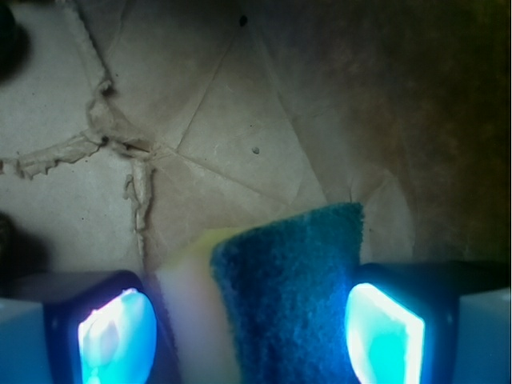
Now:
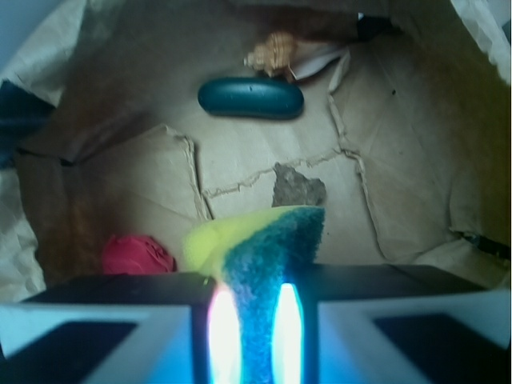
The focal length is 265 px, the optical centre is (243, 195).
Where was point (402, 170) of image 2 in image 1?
[255, 189]
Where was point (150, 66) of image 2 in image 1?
out of view
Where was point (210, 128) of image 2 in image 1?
out of view
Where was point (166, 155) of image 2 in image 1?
out of view
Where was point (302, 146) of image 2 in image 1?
[13, 127]
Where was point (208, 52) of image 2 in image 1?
out of view
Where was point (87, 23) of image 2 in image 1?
out of view
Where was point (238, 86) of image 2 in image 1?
out of view
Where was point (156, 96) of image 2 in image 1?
out of view
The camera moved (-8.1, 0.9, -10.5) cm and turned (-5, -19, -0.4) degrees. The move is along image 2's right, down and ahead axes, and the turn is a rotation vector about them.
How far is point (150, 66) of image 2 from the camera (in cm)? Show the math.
In image 1: out of view, so can't triangulate
Depth by eye ≈ 17.4 cm
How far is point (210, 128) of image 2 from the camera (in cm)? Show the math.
In image 1: out of view, so can't triangulate
Depth by eye ≈ 19.5 cm
